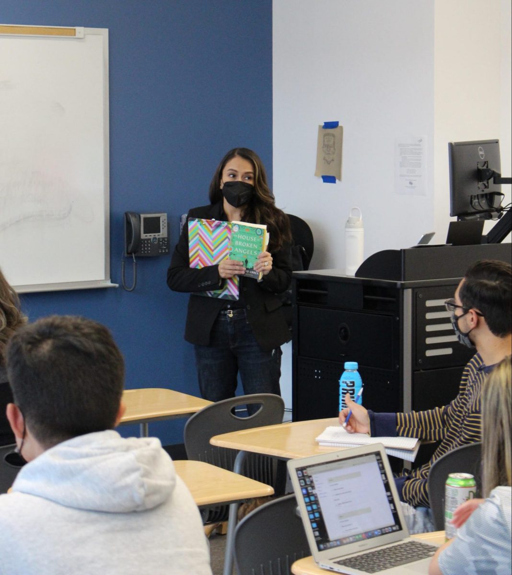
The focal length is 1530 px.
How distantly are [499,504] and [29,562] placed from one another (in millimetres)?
876

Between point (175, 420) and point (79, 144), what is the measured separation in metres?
1.86

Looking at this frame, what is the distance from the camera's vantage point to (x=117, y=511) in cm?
235

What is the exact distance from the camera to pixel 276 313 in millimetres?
7423

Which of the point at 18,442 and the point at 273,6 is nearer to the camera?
the point at 18,442

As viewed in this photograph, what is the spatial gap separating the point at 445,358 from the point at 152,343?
9.73ft

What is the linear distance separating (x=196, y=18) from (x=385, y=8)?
1.39 meters

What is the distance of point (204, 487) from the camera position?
4.26m

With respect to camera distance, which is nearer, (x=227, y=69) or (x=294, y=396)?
(x=294, y=396)

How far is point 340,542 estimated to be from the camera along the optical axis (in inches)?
134

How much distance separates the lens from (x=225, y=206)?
7437 mm

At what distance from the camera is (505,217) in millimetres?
6895

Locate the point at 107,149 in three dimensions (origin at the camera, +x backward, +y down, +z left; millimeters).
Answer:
(-8556, -773, 832)

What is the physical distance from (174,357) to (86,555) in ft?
22.6

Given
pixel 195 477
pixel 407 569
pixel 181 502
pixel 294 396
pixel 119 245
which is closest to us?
pixel 181 502

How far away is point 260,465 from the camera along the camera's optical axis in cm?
571

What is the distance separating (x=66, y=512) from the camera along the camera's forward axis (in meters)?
2.33

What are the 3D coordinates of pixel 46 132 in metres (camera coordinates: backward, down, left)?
(-8.18, -0.83, 1.12)

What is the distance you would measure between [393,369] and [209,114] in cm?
342

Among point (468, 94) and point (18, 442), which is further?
point (468, 94)

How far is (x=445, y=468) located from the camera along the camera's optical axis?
4.30 meters

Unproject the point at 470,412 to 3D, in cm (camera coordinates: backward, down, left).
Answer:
(-464, 38, -65)

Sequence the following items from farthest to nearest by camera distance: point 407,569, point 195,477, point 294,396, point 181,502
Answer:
point 294,396 → point 195,477 → point 407,569 → point 181,502
